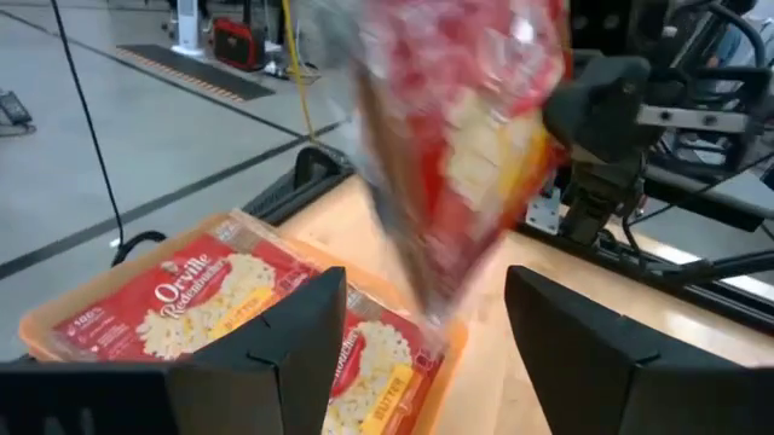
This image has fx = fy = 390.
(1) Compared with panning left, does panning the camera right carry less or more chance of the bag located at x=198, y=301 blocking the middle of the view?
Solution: less
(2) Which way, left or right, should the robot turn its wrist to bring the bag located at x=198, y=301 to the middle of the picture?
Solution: left
